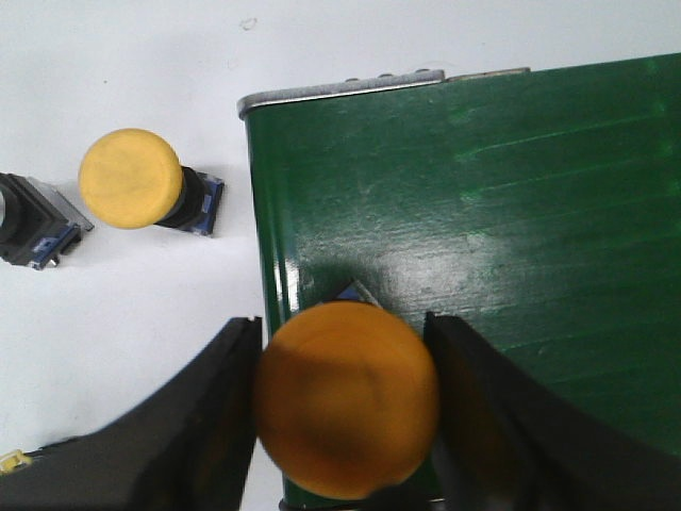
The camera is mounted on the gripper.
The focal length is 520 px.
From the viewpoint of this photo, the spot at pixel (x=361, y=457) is 0.099 m away.
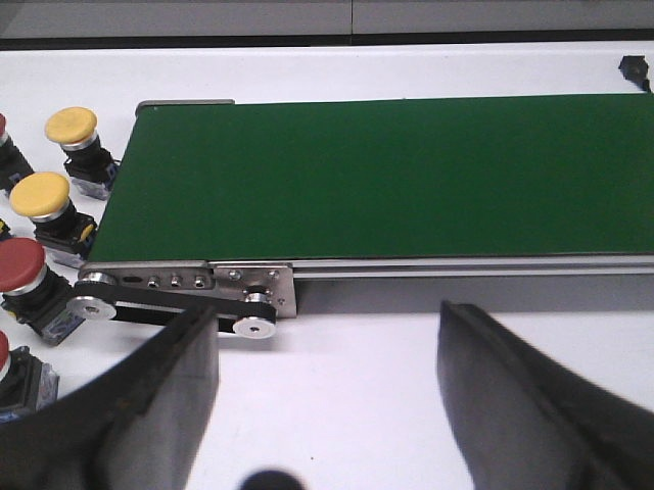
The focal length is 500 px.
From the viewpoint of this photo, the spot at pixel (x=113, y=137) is 0.482 m away.
